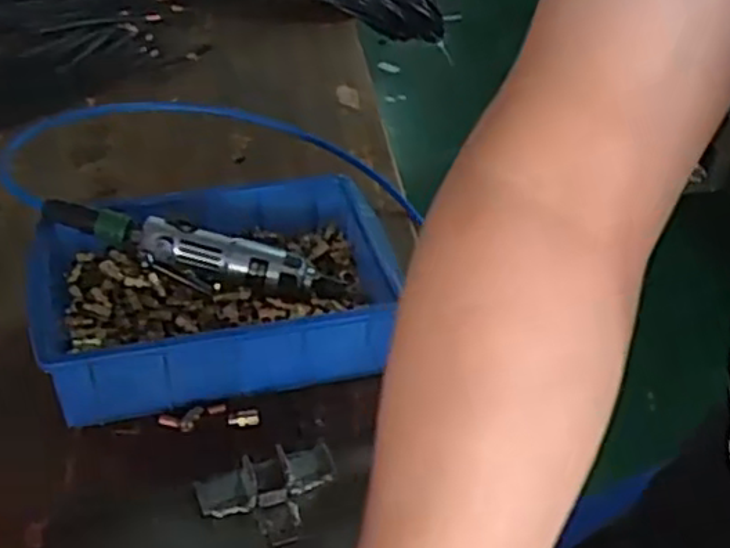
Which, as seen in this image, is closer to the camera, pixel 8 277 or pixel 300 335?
pixel 300 335

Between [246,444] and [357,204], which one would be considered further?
[357,204]

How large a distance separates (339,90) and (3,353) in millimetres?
607

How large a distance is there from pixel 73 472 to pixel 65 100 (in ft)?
2.019

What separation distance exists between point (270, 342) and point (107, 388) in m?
0.129

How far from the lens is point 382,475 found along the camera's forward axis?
0.325 metres

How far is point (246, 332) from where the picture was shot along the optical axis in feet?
2.146

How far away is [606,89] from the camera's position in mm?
298

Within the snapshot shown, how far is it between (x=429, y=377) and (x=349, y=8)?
109.1cm

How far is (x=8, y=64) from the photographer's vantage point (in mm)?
1103

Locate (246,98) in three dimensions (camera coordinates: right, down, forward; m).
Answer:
(-0.153, -0.226, 1.098)

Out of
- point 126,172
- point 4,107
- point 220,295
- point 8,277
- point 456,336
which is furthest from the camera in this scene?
point 4,107

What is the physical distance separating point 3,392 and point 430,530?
449mm

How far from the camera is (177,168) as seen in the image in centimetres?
98.9

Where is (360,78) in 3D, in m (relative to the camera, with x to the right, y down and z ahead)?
(-0.007, -0.265, 1.150)

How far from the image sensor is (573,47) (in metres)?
0.307

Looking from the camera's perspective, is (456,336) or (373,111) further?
(373,111)

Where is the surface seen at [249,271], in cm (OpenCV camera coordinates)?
(-9.9, -0.2, 72.9)

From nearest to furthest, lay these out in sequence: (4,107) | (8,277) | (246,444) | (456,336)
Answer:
1. (456,336)
2. (246,444)
3. (8,277)
4. (4,107)

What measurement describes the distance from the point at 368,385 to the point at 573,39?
46.5cm

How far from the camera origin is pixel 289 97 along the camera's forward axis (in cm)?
111.5

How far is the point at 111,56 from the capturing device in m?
1.133

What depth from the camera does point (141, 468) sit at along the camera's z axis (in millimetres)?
639
